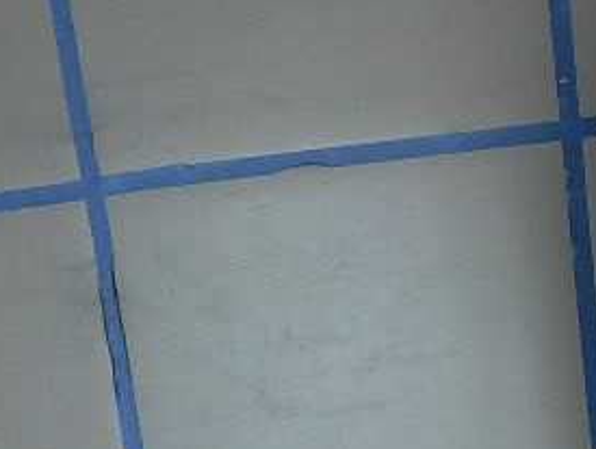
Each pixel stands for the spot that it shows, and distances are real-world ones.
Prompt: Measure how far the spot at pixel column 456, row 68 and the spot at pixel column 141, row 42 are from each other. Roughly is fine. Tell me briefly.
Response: Just about 16 centimeters.

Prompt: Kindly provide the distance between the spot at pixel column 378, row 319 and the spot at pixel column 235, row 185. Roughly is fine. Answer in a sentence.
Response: It's about 10 centimeters.

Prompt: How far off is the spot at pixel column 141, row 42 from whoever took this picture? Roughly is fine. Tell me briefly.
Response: Depth: 51 centimeters.

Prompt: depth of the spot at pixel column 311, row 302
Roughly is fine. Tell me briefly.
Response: 51 centimeters.

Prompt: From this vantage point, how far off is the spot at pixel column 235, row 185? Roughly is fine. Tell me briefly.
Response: Estimated at 51 centimeters.

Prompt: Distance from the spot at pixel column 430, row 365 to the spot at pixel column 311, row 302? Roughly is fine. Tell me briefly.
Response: Close to 7 centimeters.

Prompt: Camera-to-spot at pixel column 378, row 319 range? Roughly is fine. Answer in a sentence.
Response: It's roughly 50 centimeters from the lens.

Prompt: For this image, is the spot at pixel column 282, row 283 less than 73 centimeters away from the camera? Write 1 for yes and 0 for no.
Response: 1

